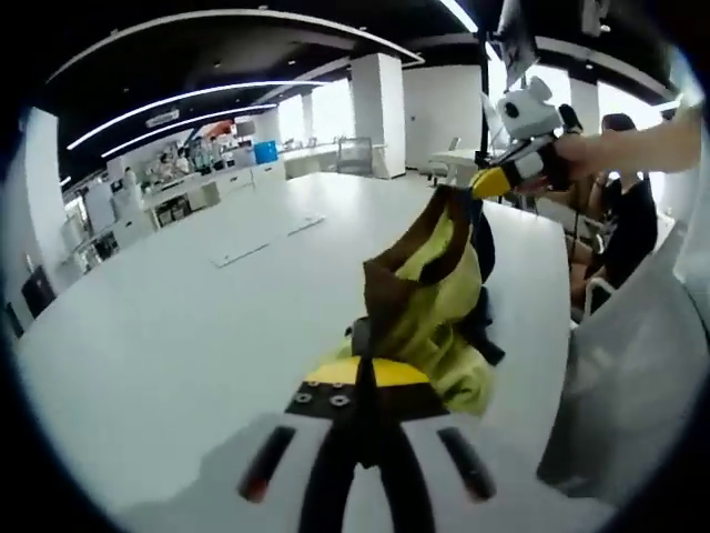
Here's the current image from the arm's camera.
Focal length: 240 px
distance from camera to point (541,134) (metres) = 0.193
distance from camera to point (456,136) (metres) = 4.225
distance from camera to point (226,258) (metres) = 0.446
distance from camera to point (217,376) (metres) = 0.208
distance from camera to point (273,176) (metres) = 2.309
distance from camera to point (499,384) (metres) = 0.189
